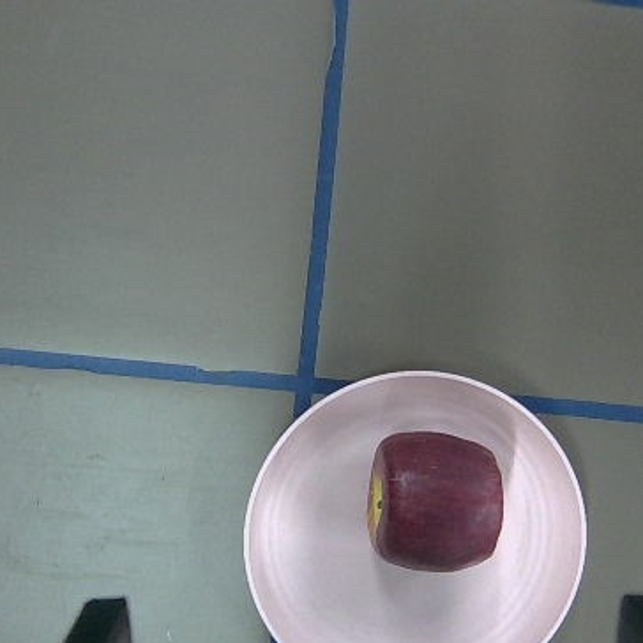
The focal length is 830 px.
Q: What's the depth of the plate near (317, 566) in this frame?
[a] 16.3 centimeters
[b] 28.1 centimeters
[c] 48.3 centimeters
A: c
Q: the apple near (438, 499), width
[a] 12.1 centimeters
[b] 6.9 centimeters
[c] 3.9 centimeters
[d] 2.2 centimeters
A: b
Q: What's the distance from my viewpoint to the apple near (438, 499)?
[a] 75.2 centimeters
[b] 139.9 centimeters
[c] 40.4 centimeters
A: c
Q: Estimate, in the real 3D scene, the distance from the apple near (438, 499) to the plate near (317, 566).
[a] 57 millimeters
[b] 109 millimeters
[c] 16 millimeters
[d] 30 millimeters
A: b
